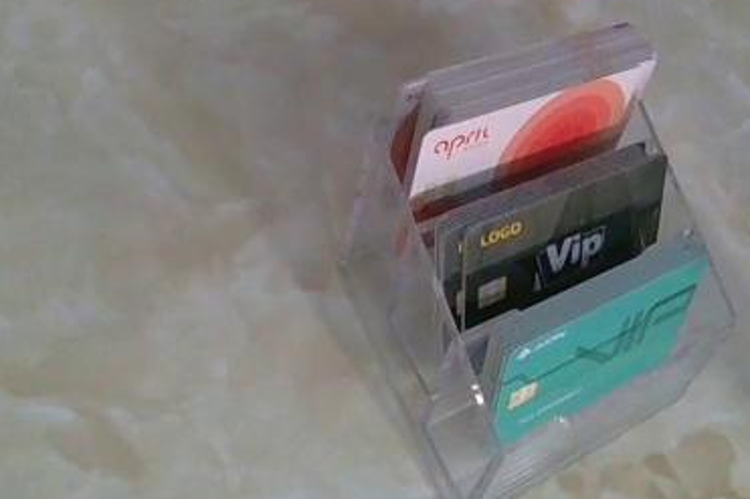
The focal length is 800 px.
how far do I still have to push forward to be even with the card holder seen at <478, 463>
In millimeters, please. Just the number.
110
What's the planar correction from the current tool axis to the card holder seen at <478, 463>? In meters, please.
right: 0.031 / down: 0.129
